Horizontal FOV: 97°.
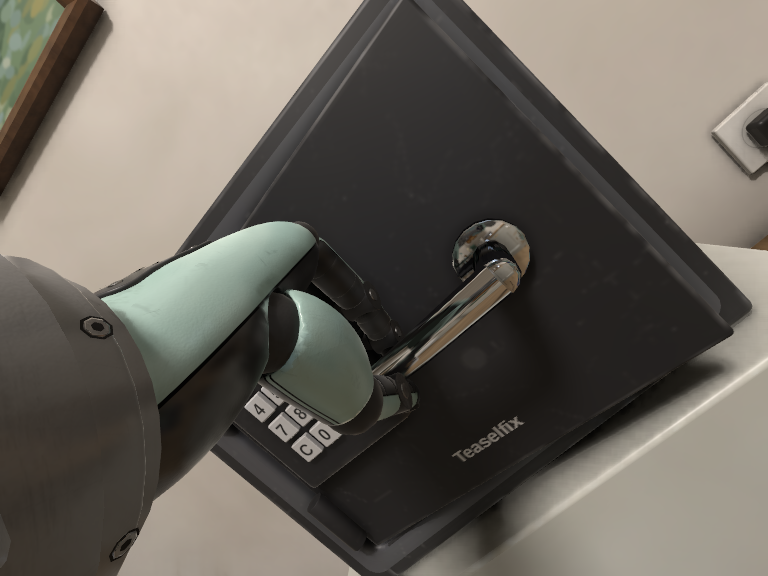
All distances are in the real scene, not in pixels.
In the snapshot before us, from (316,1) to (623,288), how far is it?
55.9 centimetres

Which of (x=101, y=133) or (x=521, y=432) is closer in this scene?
(x=521, y=432)

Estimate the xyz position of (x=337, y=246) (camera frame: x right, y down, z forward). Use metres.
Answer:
(-0.027, -0.025, 0.199)

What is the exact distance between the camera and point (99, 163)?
56.6 centimetres

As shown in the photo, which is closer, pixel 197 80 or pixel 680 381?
pixel 680 381

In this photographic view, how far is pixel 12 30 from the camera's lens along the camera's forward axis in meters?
0.521

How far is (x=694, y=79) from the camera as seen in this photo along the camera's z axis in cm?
46.2

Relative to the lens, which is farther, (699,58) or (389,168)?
(699,58)

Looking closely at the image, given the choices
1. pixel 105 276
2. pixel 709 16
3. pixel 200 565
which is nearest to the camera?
pixel 709 16

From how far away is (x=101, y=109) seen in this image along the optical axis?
0.546 metres

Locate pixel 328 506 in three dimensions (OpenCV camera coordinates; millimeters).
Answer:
(-43, 170, 262)

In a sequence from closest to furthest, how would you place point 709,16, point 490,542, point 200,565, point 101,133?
1. point 490,542
2. point 709,16
3. point 101,133
4. point 200,565

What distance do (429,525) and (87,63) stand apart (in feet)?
2.576

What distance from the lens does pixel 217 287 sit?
0.074m

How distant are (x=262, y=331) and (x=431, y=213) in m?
0.128

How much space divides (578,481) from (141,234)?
694 millimetres

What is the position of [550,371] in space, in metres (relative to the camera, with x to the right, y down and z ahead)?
(0.098, 0.049, 0.199)

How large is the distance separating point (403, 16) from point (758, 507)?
13.38 inches

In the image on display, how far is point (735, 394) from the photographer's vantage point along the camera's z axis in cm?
19.0

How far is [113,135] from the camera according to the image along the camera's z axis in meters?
0.553

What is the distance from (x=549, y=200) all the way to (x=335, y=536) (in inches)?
11.58

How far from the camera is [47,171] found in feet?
1.894

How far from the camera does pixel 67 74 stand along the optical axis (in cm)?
53.7
